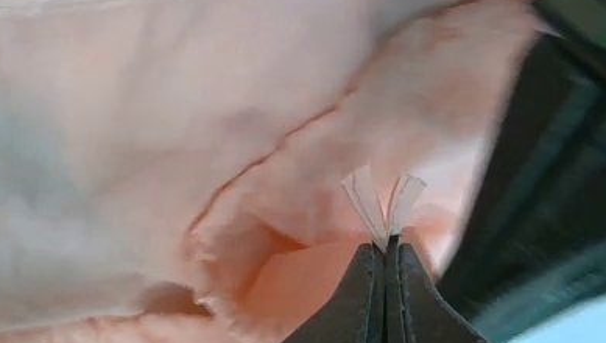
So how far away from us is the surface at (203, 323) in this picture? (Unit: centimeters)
It's about 22.8 cm away.
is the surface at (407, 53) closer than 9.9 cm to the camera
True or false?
false
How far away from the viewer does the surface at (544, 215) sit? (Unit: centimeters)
About 13.6 cm.
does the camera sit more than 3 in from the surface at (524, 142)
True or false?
true
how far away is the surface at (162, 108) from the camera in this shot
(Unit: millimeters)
Estimated at 164 mm.
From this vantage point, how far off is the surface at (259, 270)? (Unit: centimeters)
The depth is 22.1 cm.
